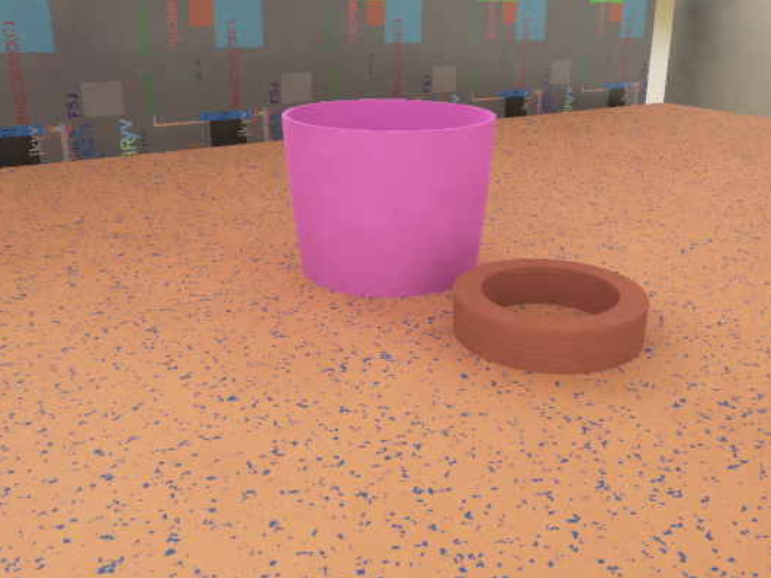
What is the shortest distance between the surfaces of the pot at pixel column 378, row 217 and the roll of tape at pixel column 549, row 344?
approximately 0.9 inches

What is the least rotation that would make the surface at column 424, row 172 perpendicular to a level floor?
approximately 4°

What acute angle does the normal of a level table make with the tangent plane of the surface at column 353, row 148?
approximately 2°

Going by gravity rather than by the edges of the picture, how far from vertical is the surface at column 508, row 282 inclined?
approximately 0°

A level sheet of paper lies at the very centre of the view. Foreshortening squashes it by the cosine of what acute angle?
approximately 68°

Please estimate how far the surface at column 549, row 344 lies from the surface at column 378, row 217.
approximately 5.2 inches

